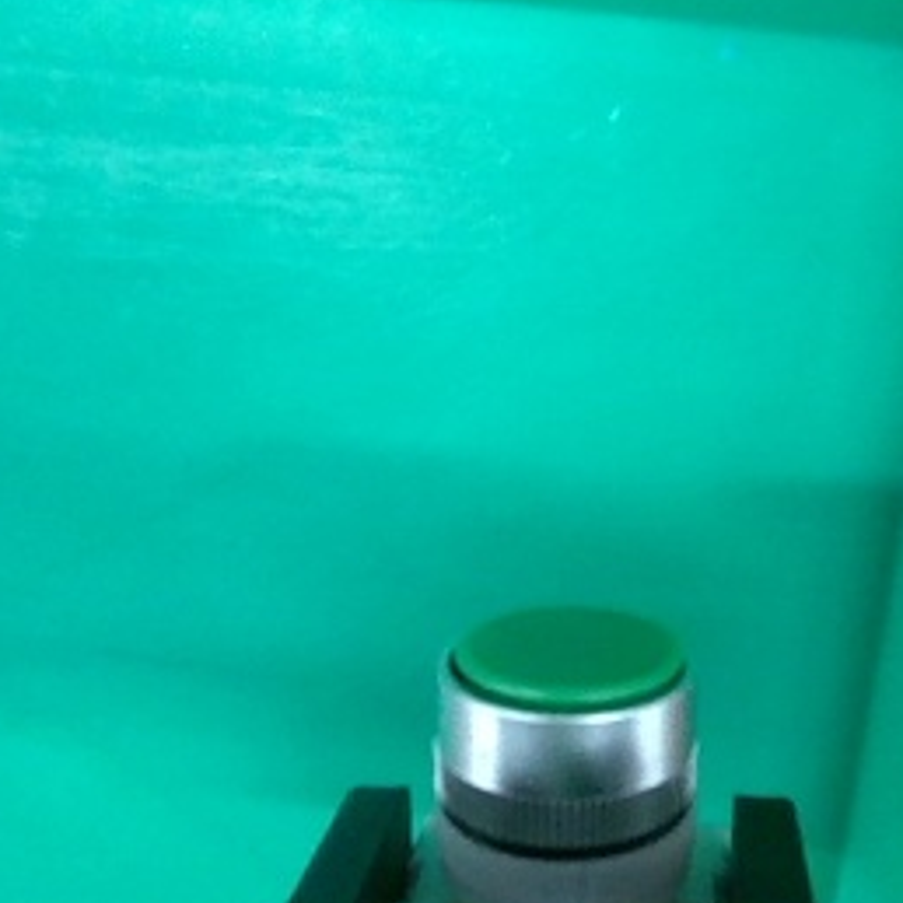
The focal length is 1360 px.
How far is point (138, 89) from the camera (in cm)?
18.0
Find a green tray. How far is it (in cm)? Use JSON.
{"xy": [145, 257], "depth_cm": 18.9}
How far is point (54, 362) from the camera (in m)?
0.20
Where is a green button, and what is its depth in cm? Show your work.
Pixel: (565, 659)
Edges: (453, 661), (684, 661)
Apparent size = 684 - 453 = 231 px
Physical size ~ 2.4 cm
Depth = focal length * physical size / apparent size = 1360 * 2.4 / 231 = 14.1 cm
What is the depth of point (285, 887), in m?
0.23
